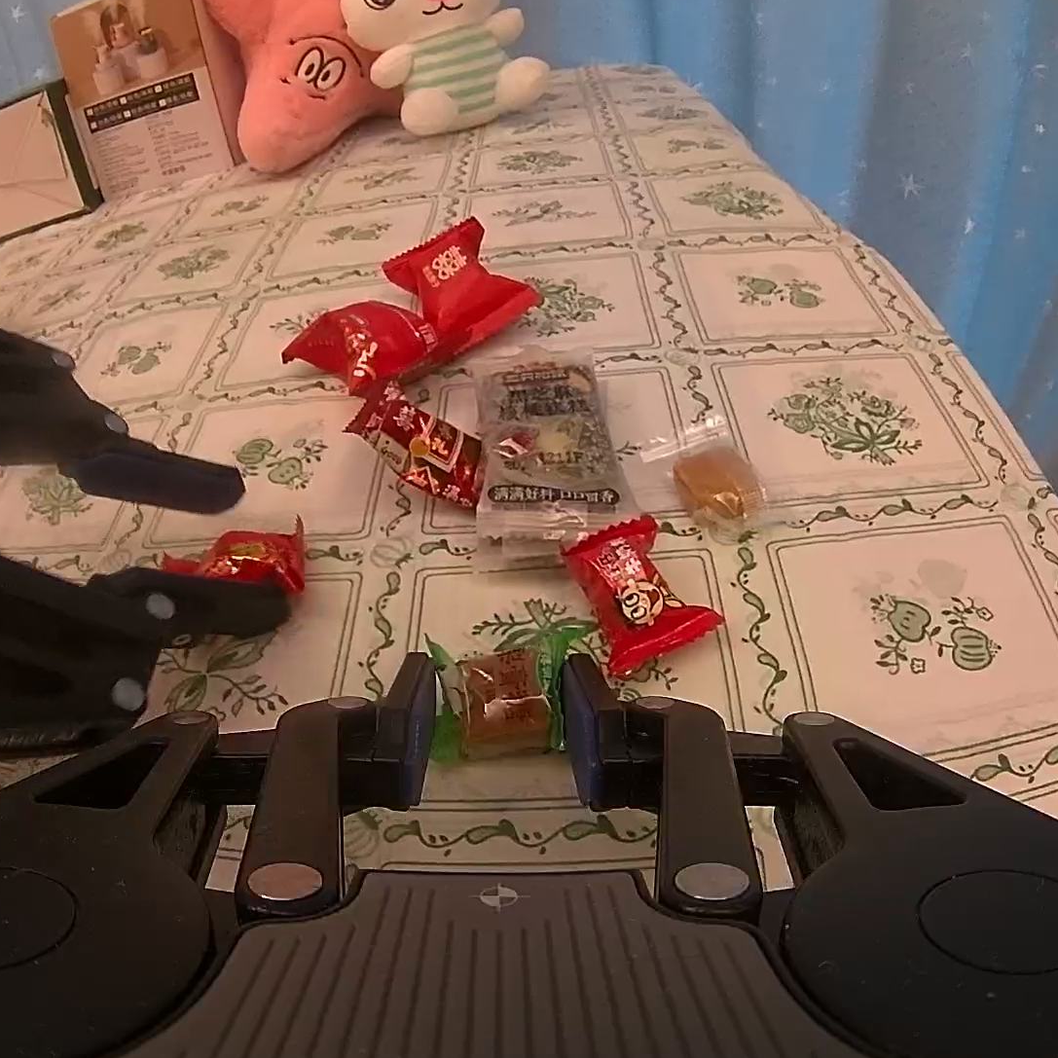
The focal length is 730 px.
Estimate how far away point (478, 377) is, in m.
0.24
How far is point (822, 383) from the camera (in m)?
0.24
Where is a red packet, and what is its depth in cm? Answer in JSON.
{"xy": [642, 621], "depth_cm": 17.3}
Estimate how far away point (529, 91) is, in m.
0.47
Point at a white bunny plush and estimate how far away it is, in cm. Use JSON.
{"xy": [420, 1], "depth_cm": 41.9}
